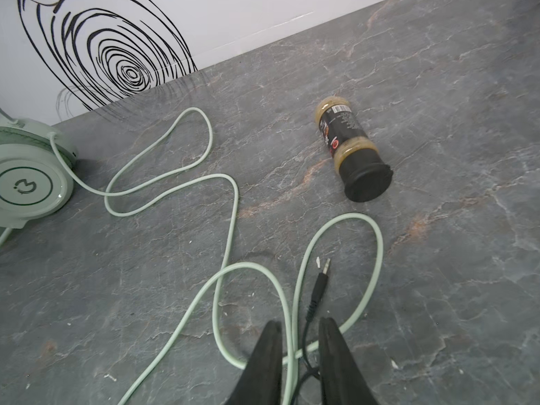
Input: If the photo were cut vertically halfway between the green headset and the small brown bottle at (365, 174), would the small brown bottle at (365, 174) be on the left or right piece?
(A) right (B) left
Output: A
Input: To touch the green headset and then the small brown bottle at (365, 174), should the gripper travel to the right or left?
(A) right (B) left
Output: A
